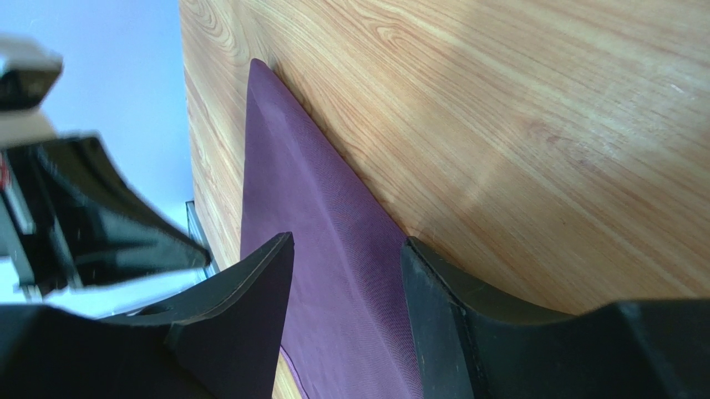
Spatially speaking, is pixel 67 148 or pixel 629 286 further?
pixel 67 148

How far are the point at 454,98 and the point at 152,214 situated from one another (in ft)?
0.742

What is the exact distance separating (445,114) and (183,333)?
0.103 m

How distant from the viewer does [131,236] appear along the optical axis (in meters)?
0.244

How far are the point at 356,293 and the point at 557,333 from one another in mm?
145

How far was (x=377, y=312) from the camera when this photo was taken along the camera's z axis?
168 mm

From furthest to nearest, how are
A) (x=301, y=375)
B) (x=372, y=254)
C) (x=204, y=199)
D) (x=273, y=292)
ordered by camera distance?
(x=204, y=199) → (x=301, y=375) → (x=372, y=254) → (x=273, y=292)

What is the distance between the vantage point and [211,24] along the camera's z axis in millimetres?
335

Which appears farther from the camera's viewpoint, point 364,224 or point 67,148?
point 67,148

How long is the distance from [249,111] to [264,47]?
0.145 feet

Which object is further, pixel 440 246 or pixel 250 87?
pixel 250 87

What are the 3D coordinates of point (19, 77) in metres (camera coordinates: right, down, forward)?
(-0.196, -0.071, 0.209)

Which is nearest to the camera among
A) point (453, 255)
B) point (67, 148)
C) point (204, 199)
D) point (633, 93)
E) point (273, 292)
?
point (633, 93)

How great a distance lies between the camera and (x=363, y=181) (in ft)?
0.573

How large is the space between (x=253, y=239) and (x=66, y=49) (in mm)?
392

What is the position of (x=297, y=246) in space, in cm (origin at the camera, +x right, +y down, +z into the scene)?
(-3.6, 3.3, 24.3)

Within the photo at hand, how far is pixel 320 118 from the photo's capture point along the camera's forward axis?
0.198 metres

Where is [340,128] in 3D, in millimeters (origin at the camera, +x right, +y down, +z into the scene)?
(-5, -36, 182)

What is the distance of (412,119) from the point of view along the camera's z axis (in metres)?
0.138

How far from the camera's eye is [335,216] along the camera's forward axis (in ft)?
0.598

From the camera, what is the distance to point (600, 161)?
8.7 cm

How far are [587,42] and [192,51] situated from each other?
1.420ft

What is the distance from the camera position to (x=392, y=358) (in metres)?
0.168

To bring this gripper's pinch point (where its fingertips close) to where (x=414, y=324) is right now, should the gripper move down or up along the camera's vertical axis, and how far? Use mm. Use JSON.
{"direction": "down", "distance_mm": 30}

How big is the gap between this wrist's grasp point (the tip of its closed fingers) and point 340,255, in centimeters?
4.2

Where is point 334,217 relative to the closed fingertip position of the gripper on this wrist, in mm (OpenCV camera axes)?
(-7, -7, 34)

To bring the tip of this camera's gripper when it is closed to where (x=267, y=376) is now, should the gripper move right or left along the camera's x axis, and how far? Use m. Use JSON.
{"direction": "left", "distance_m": 0.024}
